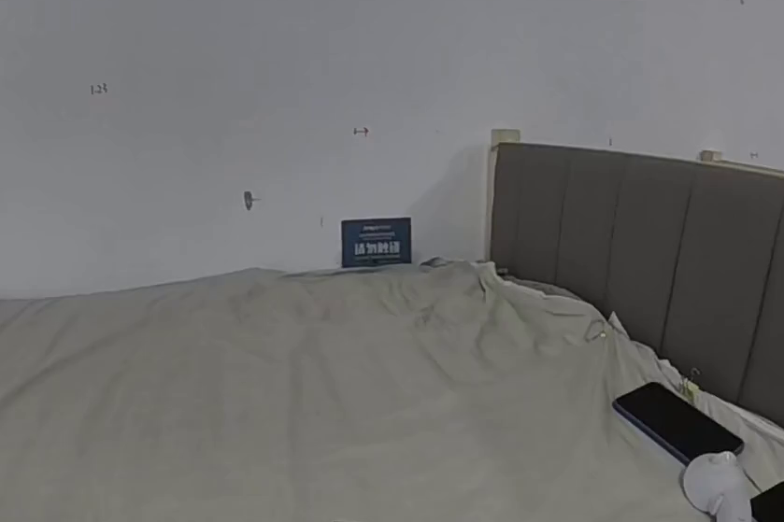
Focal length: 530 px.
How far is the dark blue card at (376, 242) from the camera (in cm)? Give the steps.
Physical size ≈ 17.2 cm
Opposite edges: (342, 244), (410, 241)
Size in the image = √((410 - 342)² + (244 - 241)²) = 68 px
Depth = focal length · physical size / size in the image = 530 · 17.2 / 68 = 134.1 cm
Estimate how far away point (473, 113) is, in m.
1.254
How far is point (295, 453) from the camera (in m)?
0.542
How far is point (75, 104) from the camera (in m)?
1.061
